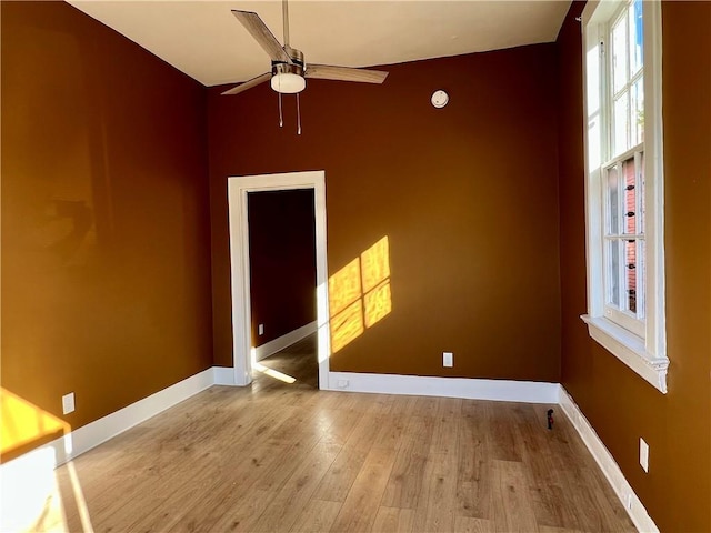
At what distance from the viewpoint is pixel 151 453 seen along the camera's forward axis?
2836mm

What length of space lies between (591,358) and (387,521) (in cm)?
157

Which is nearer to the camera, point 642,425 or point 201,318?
point 642,425

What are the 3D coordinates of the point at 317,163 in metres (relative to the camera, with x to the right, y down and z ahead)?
(-0.35, -0.93, 4.04)

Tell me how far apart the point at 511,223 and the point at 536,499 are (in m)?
2.09

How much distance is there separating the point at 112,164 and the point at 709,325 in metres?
3.44

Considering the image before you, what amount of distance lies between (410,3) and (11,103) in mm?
2426

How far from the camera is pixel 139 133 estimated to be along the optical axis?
3398mm

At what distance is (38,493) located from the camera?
7.84 feet

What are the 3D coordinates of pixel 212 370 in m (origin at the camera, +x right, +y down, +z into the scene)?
(-1.39, 1.01, 4.32)

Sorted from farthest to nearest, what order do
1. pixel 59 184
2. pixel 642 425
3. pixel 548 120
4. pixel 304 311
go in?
1. pixel 304 311
2. pixel 548 120
3. pixel 59 184
4. pixel 642 425

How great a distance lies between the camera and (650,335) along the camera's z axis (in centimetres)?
179

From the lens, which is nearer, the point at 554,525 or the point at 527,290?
the point at 554,525

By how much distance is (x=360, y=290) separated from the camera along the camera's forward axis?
3.97 m

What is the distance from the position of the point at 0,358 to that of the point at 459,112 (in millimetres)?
3539

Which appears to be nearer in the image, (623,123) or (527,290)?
(623,123)

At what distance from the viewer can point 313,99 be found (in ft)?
13.2

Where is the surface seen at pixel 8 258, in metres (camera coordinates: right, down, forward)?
(-1.89, -0.05, 2.41)

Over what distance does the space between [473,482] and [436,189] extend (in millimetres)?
2275

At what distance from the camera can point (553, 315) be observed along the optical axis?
141 inches

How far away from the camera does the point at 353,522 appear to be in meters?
2.07

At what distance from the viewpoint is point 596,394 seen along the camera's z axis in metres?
2.64

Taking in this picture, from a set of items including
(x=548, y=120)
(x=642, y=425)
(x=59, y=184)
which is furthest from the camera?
(x=548, y=120)
